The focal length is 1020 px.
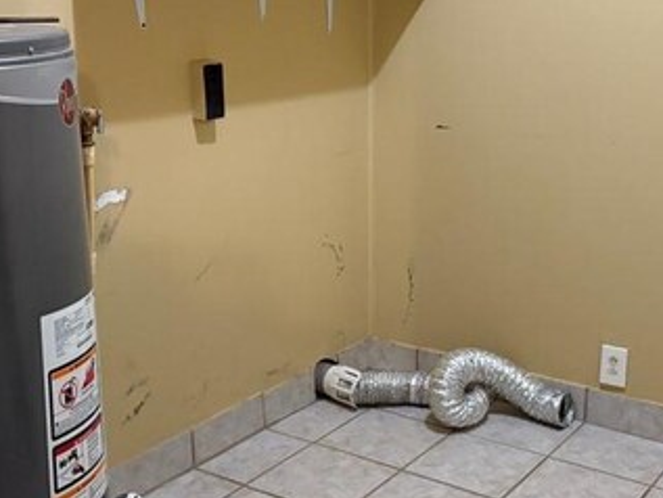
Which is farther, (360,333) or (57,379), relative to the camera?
(360,333)

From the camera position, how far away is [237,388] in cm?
288

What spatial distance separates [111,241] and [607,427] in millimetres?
1514

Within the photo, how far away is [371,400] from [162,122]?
1093 millimetres

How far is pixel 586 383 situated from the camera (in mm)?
2950

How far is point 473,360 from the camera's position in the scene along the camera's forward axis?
295cm

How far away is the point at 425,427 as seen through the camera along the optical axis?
295 centimetres

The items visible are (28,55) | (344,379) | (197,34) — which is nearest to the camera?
(28,55)

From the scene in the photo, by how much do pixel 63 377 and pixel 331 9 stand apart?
66.7 inches

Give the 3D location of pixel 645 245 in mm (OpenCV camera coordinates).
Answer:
(861, -9, 2755)

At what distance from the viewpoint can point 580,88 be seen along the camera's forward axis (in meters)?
2.76

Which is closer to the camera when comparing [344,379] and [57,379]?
[57,379]

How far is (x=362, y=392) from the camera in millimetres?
3068

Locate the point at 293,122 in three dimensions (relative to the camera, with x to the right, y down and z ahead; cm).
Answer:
(-10, -36, 290)

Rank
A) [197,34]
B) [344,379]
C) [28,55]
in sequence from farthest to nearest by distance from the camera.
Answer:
[344,379] → [197,34] → [28,55]

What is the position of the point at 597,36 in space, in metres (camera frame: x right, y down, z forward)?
(0.71, -0.57, 2.70)

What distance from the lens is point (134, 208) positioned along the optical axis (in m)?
2.45

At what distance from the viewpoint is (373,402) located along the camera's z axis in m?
3.08

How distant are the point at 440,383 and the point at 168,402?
0.78m

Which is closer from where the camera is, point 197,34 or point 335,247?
point 197,34

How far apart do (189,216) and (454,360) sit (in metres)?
0.89

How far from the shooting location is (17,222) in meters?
1.45

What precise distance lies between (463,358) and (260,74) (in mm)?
994
